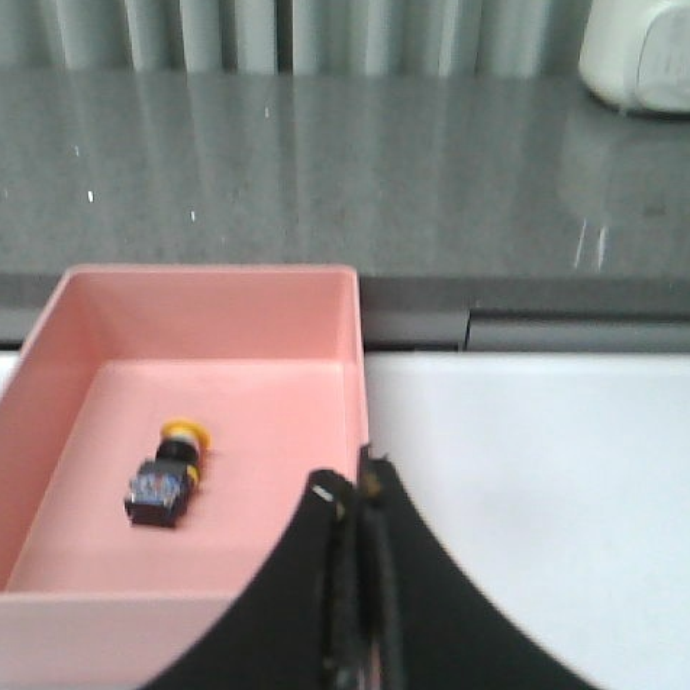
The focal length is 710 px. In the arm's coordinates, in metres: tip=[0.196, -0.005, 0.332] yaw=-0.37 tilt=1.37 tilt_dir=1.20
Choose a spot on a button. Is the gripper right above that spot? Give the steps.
Button: pixel (170, 477)
Where the gripper would land: below the picture
Offset right in the picture ≈ -0.126 m
Offset up in the picture ≈ 0.281 m
Picture right, in the arm's axes = (cos(yaw), sin(yaw)) = (cos(-0.37), sin(-0.37)) = (0.932, -0.362)
Picture up, in the arm's axes = (-sin(yaw), cos(yaw)) = (0.362, 0.932)
Move = offset right * picture right + offset up * picture up = -0.126 * (0.932, -0.362) + 0.281 * (0.362, 0.932) = (-0.016, 0.308) m
Goal = tip + move = (0.196, -0.005) + (-0.016, 0.308) = (0.180, 0.303) m
Distance to move = sqrt((-0.016)^2 + 0.308^2) = 0.308 m
Lined up (within 0.02 m)? 0.308 >= 0.02, so no
